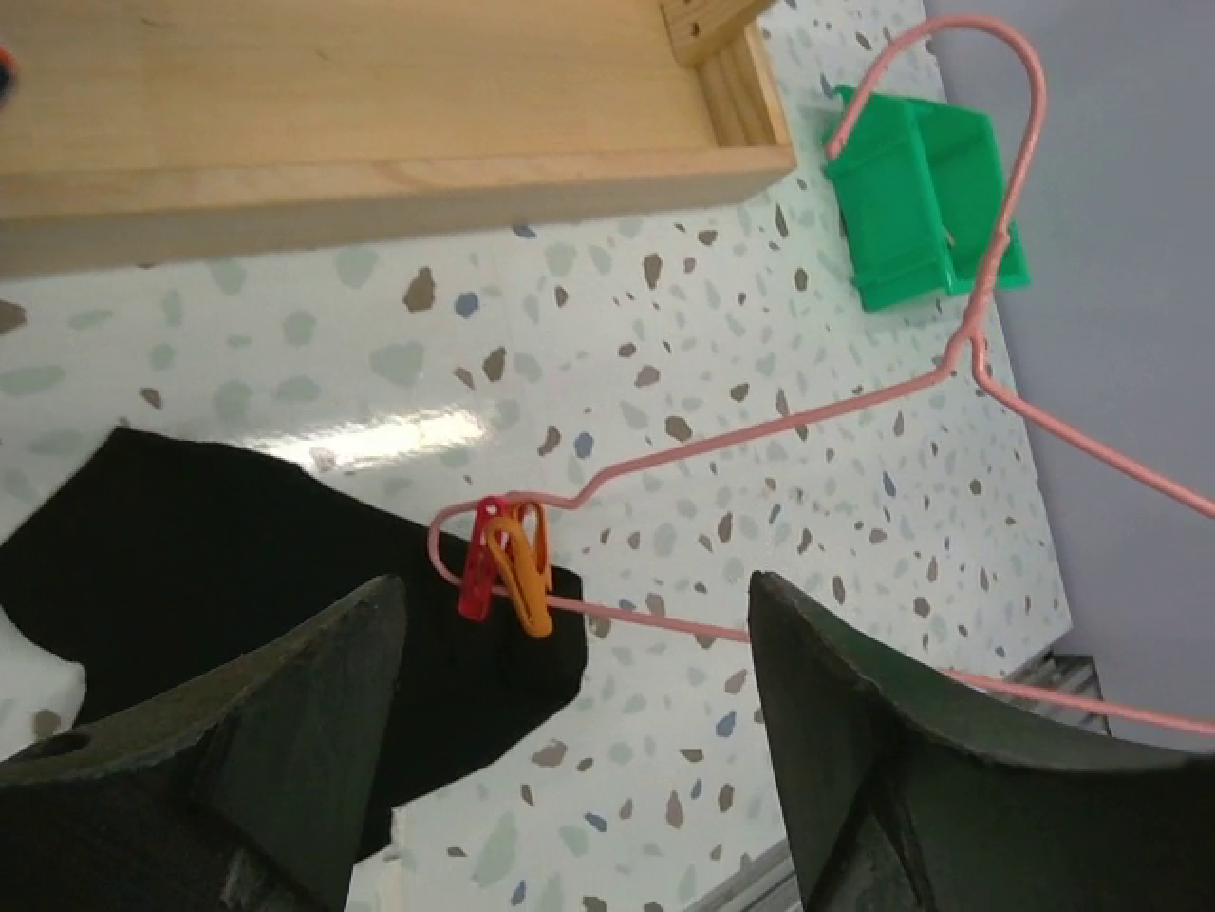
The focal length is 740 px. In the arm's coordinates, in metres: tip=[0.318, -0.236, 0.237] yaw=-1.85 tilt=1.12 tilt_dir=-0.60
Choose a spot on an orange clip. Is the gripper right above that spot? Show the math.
Orange clip: at (504, 565)
Spot straight below the gripper: (323, 594)
Offset right in the picture ≈ 0.053 m
Offset up in the picture ≈ 0.011 m
Picture right, in the arm's axes = (cos(yaw), sin(yaw)) = (cos(-1.85), sin(-1.85)) = (-0.276, -0.961)
Picture up, in the arm's axes = (-sin(yaw), cos(yaw)) = (0.961, -0.276)
Move = offset right × picture right + offset up × picture up = 0.053 × (-0.276, -0.961) + 0.011 × (0.961, -0.276) = (-0.004, -0.054) m
New position = tip + move = (0.318, -0.236) + (-0.004, -0.054) = (0.314, -0.290) m
Length of the move = √((-0.004)² + (-0.054)²) = 0.054 m
Lined up (within 0.02 m)? 0.054 ≥ 0.02, so no
